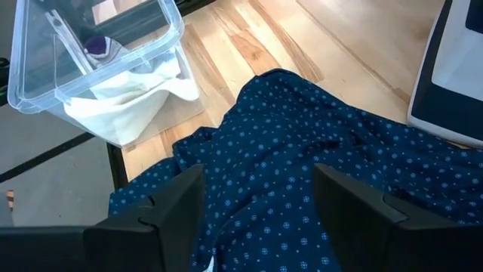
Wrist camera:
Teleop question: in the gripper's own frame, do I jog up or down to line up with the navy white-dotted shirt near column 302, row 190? down
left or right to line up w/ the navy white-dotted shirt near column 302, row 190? right
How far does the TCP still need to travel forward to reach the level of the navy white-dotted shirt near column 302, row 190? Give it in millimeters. about 74 millimeters
